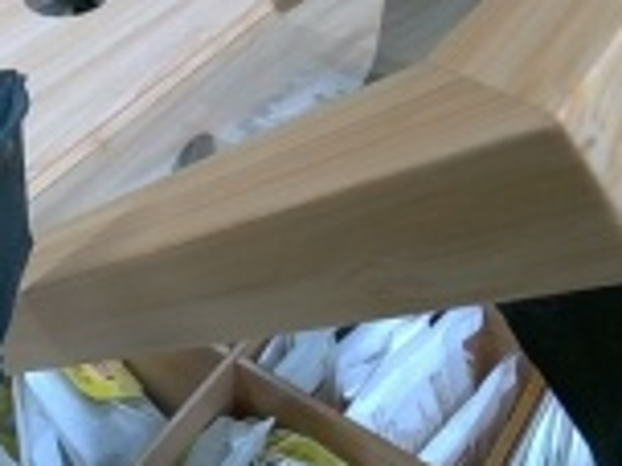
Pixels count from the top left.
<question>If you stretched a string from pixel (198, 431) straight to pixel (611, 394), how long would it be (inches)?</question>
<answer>6.3 inches</answer>
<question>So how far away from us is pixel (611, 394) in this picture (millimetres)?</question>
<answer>91 millimetres</answer>
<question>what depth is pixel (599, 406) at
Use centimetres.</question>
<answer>9.4 centimetres</answer>
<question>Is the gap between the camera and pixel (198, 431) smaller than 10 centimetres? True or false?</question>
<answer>false</answer>
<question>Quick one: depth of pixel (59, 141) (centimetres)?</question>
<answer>41.2 centimetres</answer>
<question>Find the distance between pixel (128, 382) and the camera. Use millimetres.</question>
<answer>255 millimetres</answer>
